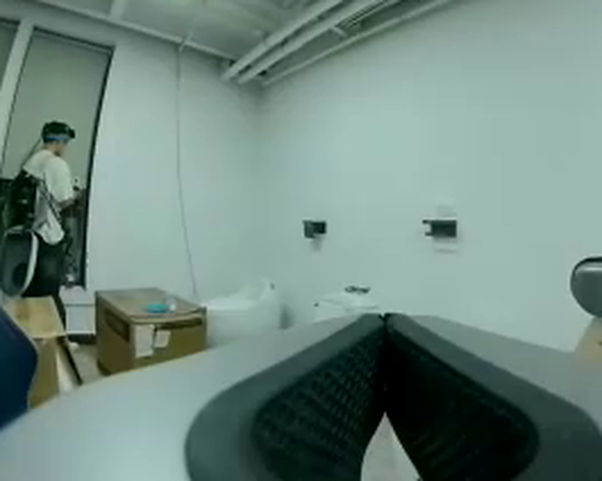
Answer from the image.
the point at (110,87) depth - 291 cm
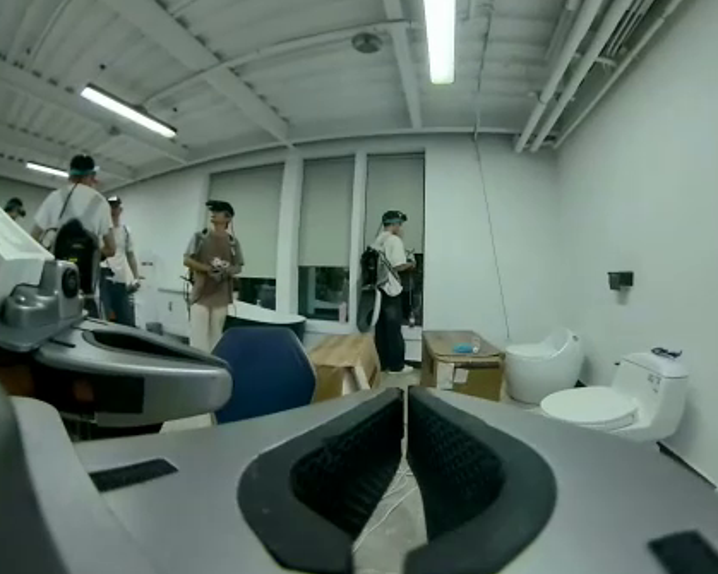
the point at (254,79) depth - 221 cm
